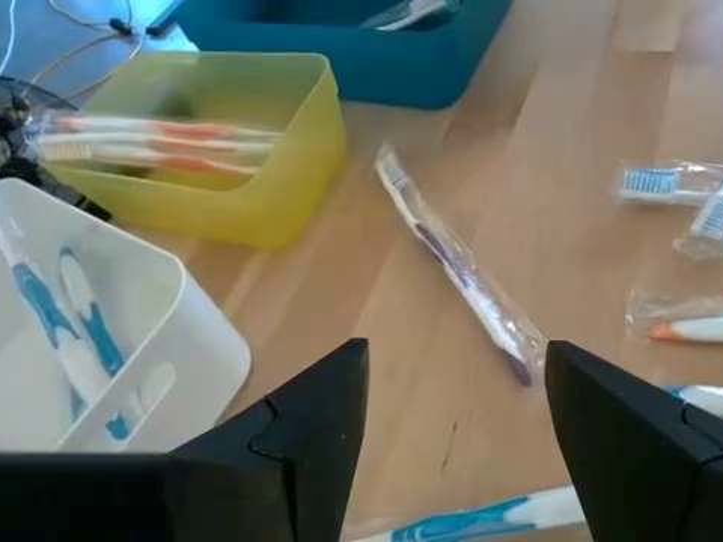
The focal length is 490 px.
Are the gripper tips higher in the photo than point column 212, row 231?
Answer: no
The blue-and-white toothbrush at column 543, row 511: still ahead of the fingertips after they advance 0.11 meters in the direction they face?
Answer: no
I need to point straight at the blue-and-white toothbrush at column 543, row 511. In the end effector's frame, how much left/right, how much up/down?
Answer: right by 4.5 centimeters, down by 10.6 centimeters
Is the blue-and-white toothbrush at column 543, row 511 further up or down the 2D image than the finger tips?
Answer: down
